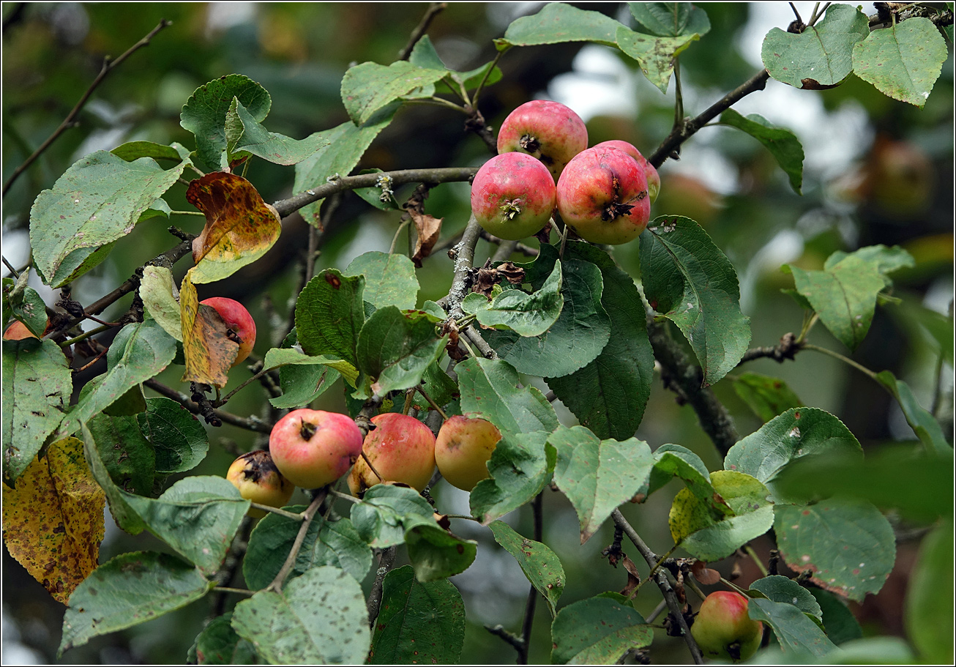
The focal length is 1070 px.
distance camera to the green unripe apple at pixel (727, 627): 44.9 cm
distance the green unripe apple at pixel (727, 627) to the cluster of apple at pixel (345, 448): 18.1 cm
estimated depth of the green leaf at pixel (618, 359): 48.7 cm
camera range to the yellowing leaf with brown spots at pixel (203, 338): 42.9 cm
